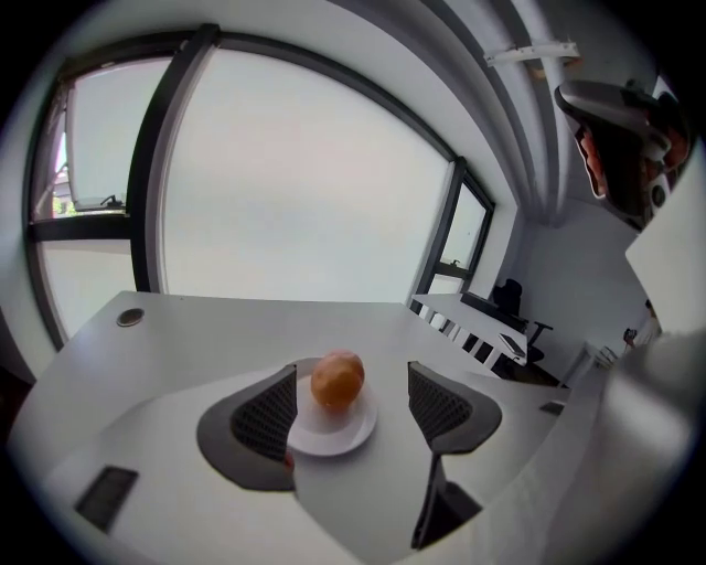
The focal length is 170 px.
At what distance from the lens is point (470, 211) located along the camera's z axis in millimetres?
1293

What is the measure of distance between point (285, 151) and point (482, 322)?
48.03 inches

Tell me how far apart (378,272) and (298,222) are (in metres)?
0.596

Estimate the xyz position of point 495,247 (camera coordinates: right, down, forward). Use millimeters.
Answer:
(1552, -394, 1461)

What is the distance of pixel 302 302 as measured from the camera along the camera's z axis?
1.621 ft

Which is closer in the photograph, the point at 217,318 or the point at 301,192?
the point at 217,318

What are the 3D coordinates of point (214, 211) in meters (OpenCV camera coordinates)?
(-0.543, -0.287, 0.514)

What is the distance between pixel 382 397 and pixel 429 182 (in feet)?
4.149

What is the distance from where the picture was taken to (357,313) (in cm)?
52.2

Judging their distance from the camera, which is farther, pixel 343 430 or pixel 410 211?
pixel 410 211

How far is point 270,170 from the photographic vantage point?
22.05 inches

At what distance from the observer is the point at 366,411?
0.671 ft

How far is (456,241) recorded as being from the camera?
1339mm

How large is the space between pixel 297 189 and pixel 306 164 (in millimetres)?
115

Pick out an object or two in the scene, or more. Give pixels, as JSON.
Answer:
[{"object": "plate", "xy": [332, 434]}, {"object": "food", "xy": [339, 381]}]

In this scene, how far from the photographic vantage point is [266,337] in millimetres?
320

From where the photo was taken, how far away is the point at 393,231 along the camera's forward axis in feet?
3.305

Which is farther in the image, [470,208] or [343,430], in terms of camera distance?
[470,208]
